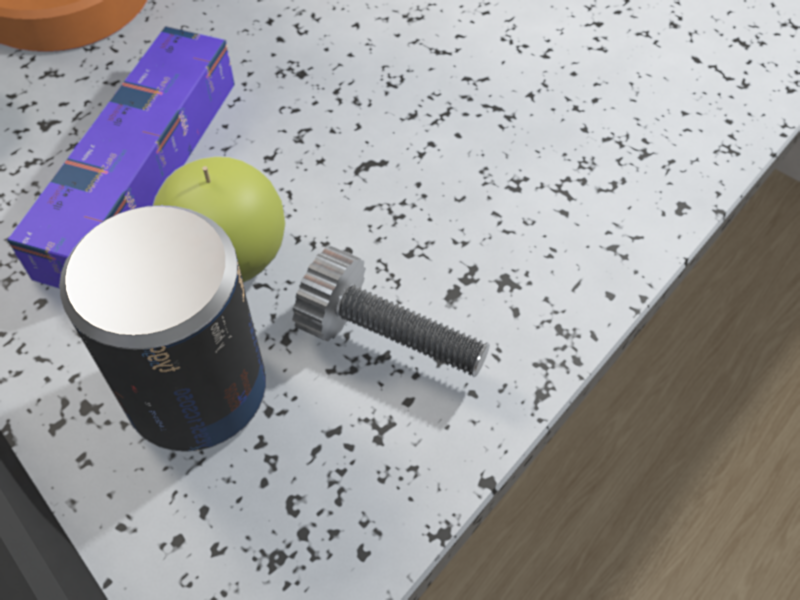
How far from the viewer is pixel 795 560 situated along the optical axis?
45.70 inches

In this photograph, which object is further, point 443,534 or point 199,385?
point 443,534

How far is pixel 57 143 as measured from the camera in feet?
1.802

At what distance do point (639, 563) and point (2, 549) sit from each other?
943mm

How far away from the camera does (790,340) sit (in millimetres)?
1355

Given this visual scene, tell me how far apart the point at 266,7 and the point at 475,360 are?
342 mm

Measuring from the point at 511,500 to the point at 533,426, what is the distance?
0.800m

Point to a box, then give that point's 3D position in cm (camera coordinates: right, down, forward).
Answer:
(128, 148), at (-15.7, -8.7, 49.4)

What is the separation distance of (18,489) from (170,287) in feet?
0.329

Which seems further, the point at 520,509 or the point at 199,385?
the point at 520,509

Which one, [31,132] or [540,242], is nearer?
[540,242]

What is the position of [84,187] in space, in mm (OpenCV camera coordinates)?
(-176, -63, 478)

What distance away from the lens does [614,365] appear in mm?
1327

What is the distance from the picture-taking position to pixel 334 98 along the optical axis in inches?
22.59

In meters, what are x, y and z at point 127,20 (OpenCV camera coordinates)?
(-0.193, -0.198, 0.607)

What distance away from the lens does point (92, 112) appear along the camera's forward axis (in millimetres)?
565

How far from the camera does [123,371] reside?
36.2 centimetres

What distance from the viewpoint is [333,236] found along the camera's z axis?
509 mm

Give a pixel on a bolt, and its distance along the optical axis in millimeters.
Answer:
(345, 299), 445 millimeters
